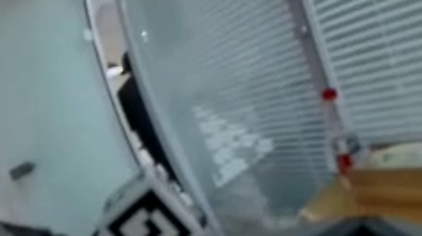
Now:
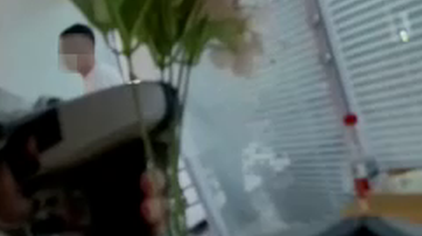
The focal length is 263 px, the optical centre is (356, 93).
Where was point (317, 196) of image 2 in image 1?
[300, 176]
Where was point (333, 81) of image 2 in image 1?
[311, 55]
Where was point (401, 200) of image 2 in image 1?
[385, 175]
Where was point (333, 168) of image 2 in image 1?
[315, 147]
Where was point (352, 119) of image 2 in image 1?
[332, 94]
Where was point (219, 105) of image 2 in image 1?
[199, 89]
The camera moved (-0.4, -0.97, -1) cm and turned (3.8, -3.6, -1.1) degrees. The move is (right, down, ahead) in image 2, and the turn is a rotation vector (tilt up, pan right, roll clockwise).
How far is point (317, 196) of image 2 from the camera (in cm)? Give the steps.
In image 1: (300, 176)
Lens distortion: too large to triangulate
Depth ≈ 80.4 cm
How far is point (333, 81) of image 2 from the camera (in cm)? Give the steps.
In image 1: (311, 55)
Lens distortion: small
Without the rotation = (311, 55) rotated by (-3.8, 3.6, 1.1) degrees = (329, 72)
Parallax in y = 72 - 81 = -9 px, too small to triangulate
Depth ≈ 62.6 cm
